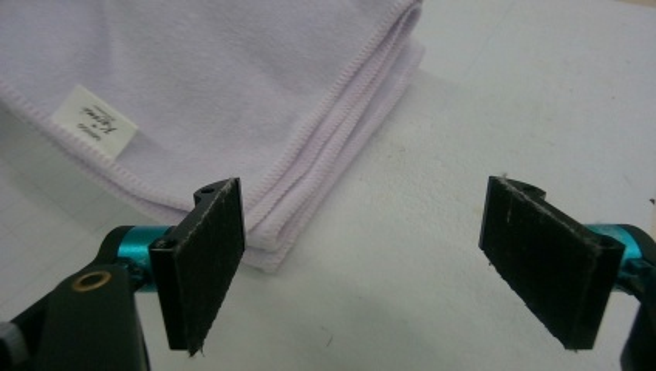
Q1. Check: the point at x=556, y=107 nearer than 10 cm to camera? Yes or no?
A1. No

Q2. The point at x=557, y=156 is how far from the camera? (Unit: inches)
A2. 7.7 in

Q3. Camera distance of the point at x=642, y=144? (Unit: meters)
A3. 0.199 m

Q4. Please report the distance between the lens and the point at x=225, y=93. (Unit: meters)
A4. 0.189 m

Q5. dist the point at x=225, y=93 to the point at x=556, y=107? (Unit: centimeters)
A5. 21.3 cm

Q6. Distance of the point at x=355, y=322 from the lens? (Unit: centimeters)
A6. 14.1 cm

